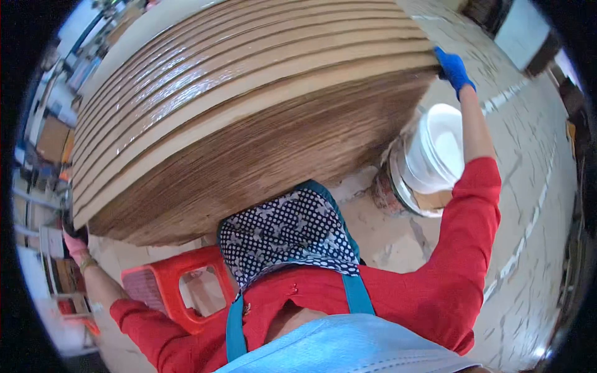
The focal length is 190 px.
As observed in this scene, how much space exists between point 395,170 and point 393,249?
44.9 centimetres

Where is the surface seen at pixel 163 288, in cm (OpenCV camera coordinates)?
(-43.1, 29.8, 40.8)

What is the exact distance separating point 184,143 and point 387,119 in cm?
51.9

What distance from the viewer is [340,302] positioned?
0.204 meters

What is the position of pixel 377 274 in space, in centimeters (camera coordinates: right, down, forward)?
(11.3, 12.8, 25.9)

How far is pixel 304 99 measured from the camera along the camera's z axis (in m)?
0.300

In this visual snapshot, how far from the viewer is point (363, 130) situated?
1.654 feet

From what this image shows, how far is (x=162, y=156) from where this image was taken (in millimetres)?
254

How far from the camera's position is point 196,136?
0.876 feet

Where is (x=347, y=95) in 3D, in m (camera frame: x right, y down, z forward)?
(0.083, -0.185, 0.331)

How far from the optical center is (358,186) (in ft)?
2.908

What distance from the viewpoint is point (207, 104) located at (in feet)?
0.879

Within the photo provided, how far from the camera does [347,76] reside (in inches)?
11.61

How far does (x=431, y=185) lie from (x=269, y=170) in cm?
43.6

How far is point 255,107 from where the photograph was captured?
0.283 m

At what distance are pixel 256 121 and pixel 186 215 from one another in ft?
1.267
